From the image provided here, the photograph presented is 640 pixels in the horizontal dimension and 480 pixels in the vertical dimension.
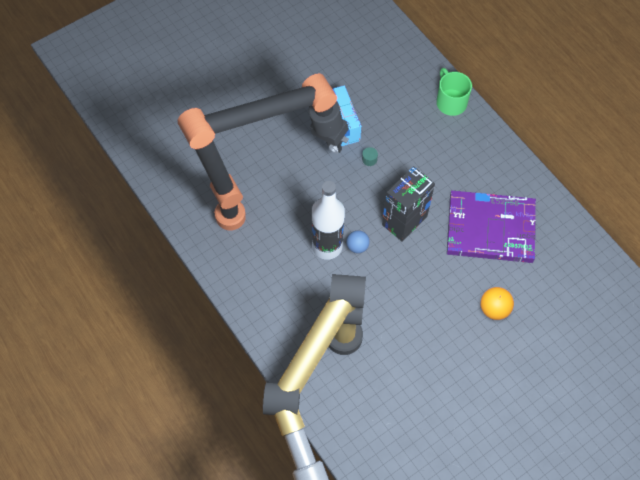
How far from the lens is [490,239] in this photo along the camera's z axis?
2391 mm

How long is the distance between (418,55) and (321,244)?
674mm

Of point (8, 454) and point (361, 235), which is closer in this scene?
point (361, 235)

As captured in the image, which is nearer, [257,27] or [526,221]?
[526,221]

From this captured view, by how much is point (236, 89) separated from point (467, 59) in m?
1.17

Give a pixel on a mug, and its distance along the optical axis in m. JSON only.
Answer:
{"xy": [453, 92], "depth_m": 2.607}

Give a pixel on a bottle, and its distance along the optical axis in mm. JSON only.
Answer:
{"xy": [327, 223], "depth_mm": 2223}

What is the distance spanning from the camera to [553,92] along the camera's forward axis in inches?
134.36

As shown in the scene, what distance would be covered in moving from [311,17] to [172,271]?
93.4cm

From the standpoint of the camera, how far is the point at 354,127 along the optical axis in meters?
2.48

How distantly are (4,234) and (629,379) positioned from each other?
199.2cm

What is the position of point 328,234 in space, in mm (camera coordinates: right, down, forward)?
(20, -13, 2269)

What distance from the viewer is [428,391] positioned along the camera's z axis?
2250mm

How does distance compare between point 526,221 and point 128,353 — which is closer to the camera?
point 526,221

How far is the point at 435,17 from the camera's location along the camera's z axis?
11.658 feet

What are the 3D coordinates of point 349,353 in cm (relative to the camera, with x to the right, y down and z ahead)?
(6.9, 26.6, 227.7)

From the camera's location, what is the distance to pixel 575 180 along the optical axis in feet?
10.69

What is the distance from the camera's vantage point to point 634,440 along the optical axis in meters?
2.20

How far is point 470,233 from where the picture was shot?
7.868 feet
